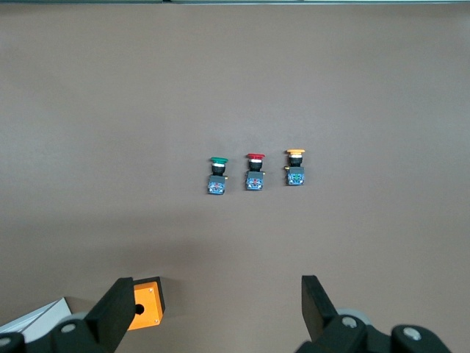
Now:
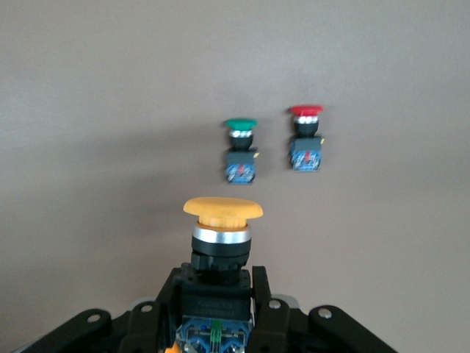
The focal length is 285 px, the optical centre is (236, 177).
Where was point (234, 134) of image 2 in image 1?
[215, 164]
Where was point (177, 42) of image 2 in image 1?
[189, 113]
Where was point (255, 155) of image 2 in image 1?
[225, 178]
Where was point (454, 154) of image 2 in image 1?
[340, 190]
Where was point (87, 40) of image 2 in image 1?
[139, 107]
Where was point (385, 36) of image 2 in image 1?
[299, 123]
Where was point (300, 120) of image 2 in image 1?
[252, 161]
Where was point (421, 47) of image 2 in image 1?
[318, 130]
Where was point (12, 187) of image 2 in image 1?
[72, 185]
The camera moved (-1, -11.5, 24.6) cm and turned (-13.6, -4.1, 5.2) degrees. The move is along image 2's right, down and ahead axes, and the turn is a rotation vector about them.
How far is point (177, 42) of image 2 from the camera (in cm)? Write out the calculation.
In image 1: (189, 113)
Lens distortion: small
With the camera's turn undone = (189, 113) rotated by (13.6, 4.1, -5.2) degrees = (197, 42)
Parallax in x = 197 - 177 = 20 px
Pixels from centre = 197 - 236 = -39 px
Depth = (focal length × move right - pixels from centre × move ahead) / parallax = (285 × (-1) - (-39) × 24.6) / 20 = (-285 - (-959.4)) / 20 = 674.4 / 20 = 33.7 cm
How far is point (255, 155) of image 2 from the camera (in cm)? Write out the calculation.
In image 1: (225, 178)
Lens distortion: small
With the camera's turn undone = (225, 178) rotated by (13.6, 4.1, -5.2) degrees = (242, 109)
Parallax in y = 109 - 155 = -46 px
Pixels from centre = 109 - 177 = -68 px
Depth = (focal length × move down - pixels from centre × move ahead) / parallax = (285 × (-11.5) - (-68) × 24.6) / (-46) = (-3277.5 - (-1672.8)) / (-46) = -1604.7 / (-46) = 34.9 cm
